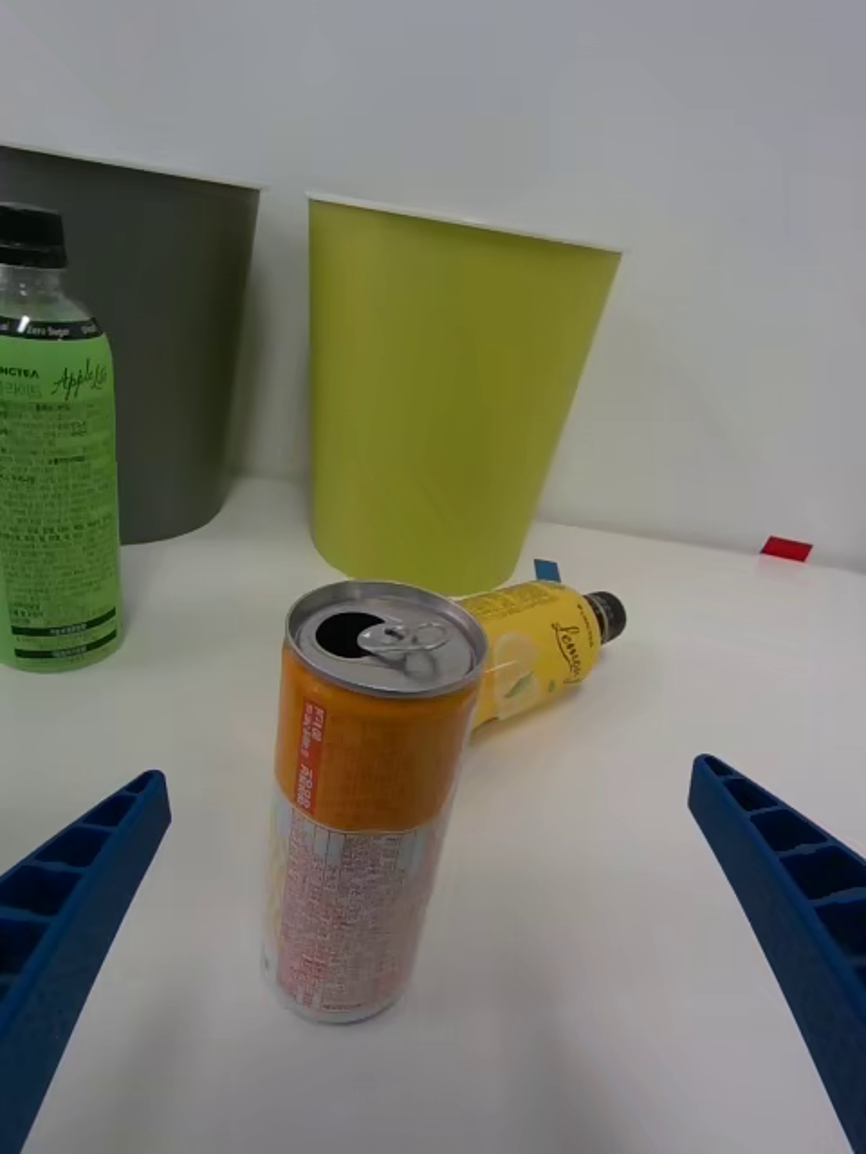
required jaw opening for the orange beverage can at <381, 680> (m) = 0.05
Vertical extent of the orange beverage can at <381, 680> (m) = 0.13
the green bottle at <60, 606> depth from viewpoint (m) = 0.33
